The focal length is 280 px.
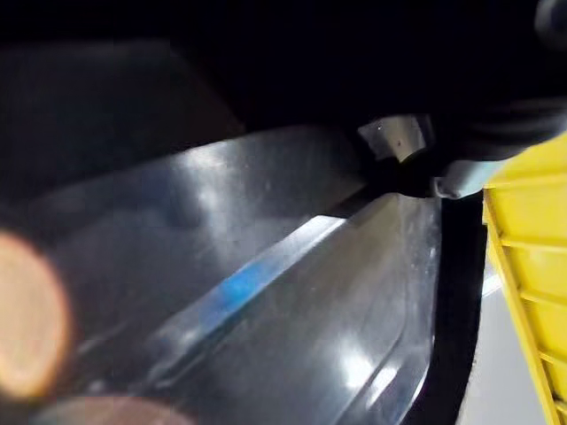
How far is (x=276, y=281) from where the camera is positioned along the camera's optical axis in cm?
8.2

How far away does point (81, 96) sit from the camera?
5.0 cm

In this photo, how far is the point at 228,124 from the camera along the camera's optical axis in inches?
2.64

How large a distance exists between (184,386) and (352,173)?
7.8 cm

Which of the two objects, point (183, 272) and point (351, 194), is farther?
point (351, 194)

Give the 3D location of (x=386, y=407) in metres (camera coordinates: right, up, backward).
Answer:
(0.043, -0.079, -0.123)

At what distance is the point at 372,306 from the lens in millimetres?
113

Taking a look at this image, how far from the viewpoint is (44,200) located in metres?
0.050

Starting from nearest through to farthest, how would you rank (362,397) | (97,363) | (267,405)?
(97,363), (267,405), (362,397)

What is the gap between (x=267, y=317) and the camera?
0.268 ft

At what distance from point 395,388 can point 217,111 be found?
0.439ft

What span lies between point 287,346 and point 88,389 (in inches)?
2.02

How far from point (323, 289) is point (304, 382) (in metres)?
0.032

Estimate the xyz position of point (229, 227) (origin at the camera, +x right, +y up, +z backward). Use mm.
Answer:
(-15, 0, -71)

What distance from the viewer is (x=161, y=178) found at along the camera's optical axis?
0.060 meters

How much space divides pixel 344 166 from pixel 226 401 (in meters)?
0.077

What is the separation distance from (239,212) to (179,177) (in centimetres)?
1.7

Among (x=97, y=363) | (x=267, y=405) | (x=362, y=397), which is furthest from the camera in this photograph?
(x=362, y=397)

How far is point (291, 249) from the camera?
0.084 meters

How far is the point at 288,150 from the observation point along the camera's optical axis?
78 mm

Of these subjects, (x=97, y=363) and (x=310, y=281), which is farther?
(x=310, y=281)

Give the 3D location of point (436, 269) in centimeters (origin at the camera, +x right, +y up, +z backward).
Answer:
(7.7, -2.1, -14.5)
